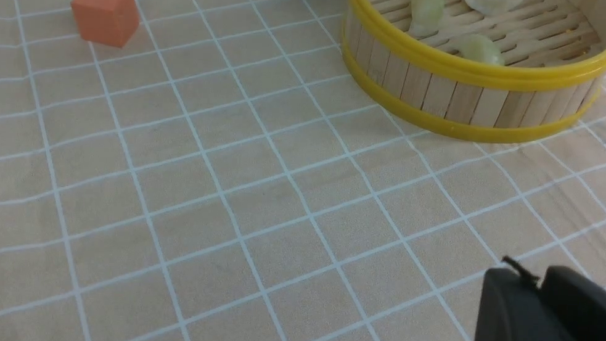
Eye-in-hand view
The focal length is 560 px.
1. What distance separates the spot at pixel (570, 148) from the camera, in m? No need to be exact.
~0.42 m
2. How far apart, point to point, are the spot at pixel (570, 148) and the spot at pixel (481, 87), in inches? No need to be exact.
~4 in
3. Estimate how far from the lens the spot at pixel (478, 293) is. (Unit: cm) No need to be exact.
~33 cm
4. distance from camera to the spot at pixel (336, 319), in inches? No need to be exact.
~12 in
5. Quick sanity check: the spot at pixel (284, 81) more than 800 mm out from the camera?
no
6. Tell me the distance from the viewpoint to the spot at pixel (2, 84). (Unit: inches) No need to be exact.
~17 in
